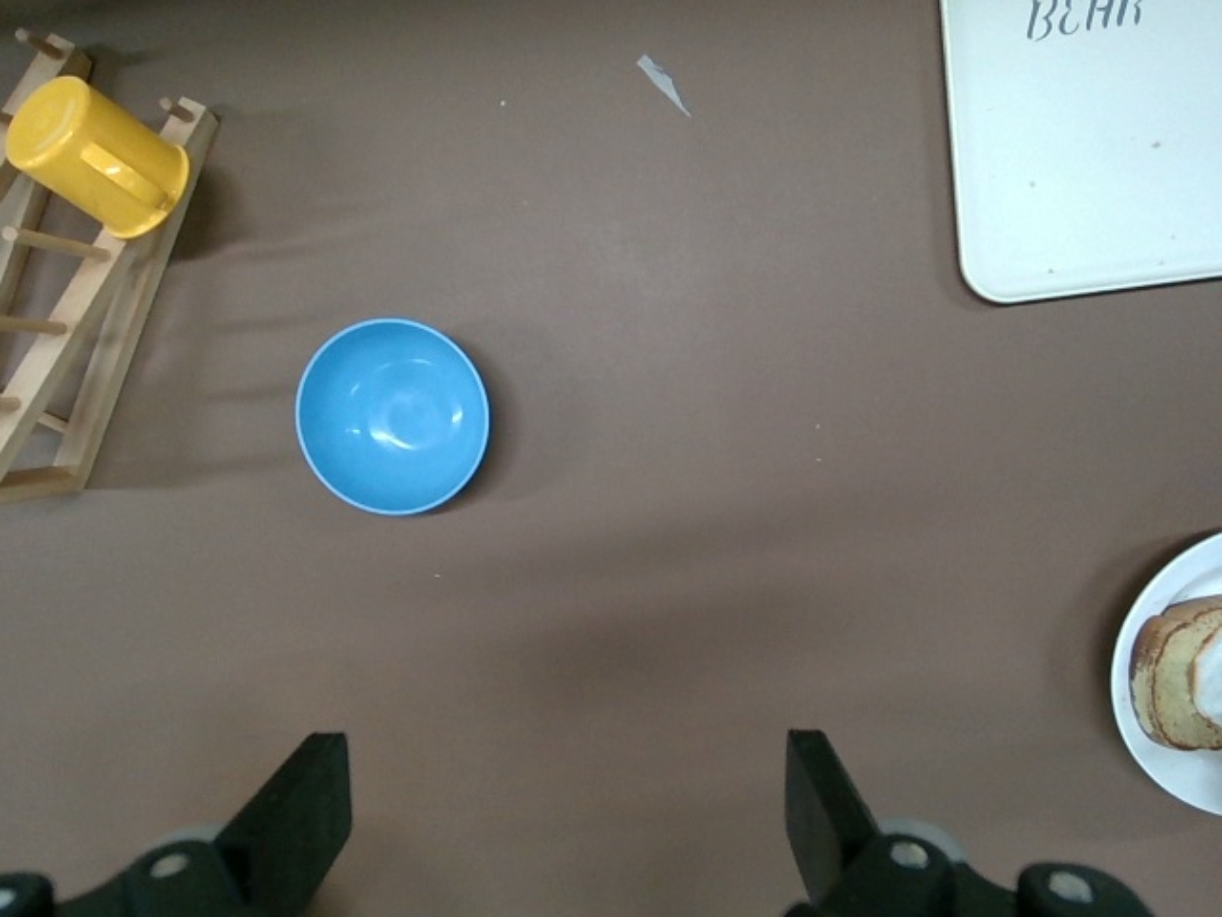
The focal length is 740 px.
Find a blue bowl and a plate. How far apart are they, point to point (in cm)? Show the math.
Blue bowl: pixel (392, 402), depth ≈ 54.7 cm
Plate: pixel (1190, 774), depth ≈ 54.5 cm
Gap across the image ≈ 65.3 cm
Depth gap = 54.7 - 54.5 = 0.2 cm
Total distance = sqrt(gap across the image^2 + depth gap^2) = sqrt(65.3^2 + 0.2^2) = 65.3 cm
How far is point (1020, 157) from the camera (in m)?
0.53
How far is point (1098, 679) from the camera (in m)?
0.56
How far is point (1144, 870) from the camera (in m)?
0.58
